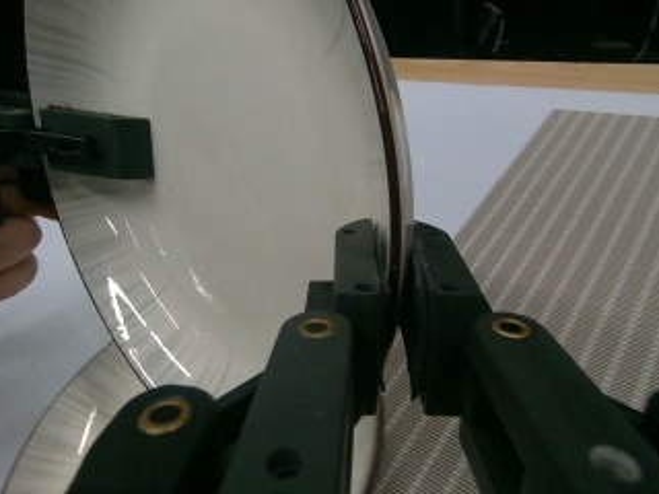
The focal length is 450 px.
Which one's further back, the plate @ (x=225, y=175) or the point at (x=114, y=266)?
the point at (x=114, y=266)
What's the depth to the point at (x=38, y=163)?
approx. 19.0 cm
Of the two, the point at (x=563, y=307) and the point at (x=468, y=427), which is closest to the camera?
the point at (x=468, y=427)
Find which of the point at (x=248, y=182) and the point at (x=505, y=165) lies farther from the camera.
the point at (x=505, y=165)
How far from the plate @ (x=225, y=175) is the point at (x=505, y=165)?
approx. 24.9 cm
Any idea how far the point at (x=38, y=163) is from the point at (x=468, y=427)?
approx. 19.6 cm
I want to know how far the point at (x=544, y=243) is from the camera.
approx. 27.0 cm
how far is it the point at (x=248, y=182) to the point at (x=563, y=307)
approx. 18.1 cm
